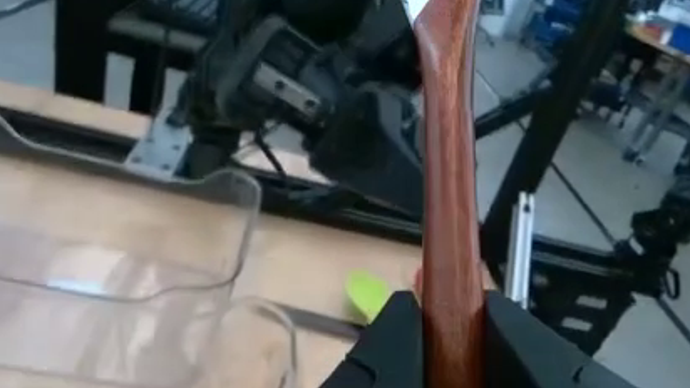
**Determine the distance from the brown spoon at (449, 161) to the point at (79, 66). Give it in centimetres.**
~99.3 centimetres

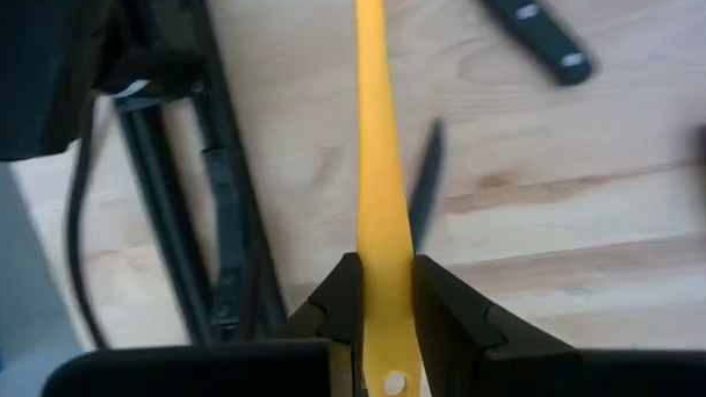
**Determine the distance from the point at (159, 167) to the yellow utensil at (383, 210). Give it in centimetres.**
~20.8 centimetres

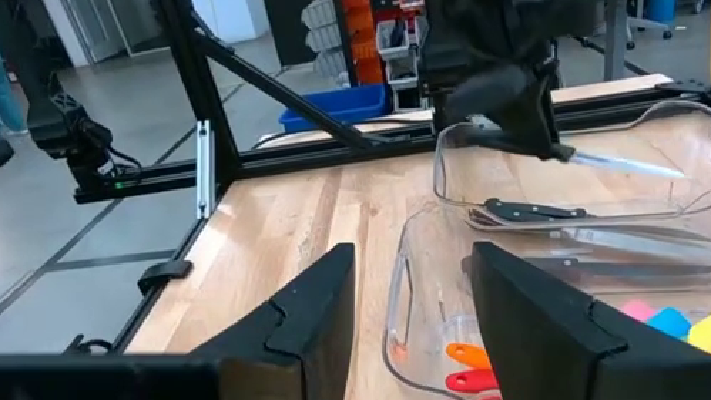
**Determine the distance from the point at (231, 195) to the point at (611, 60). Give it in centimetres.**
~259.6 centimetres

